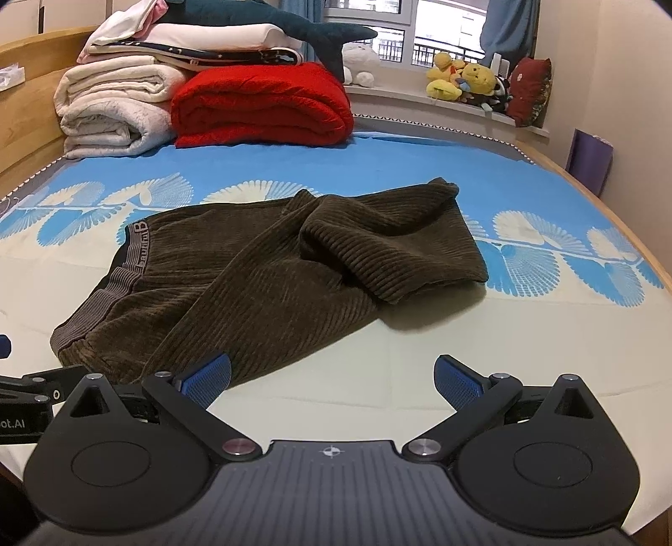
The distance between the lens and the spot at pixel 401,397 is 29.2 centimeters.
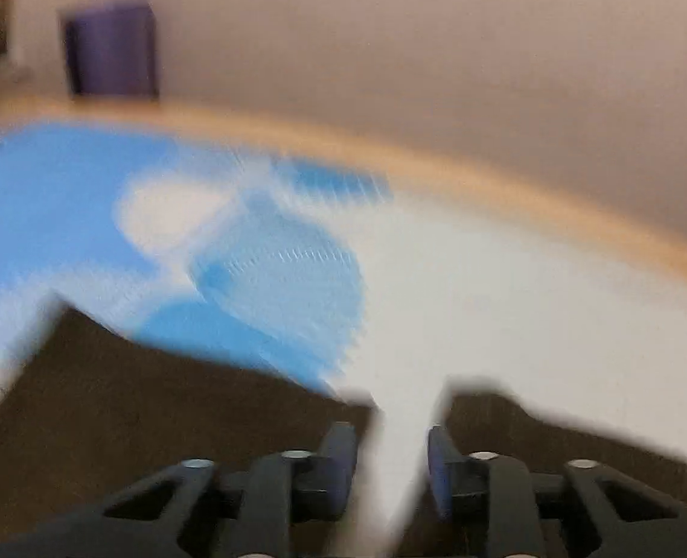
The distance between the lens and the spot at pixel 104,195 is 42.9 centimeters.
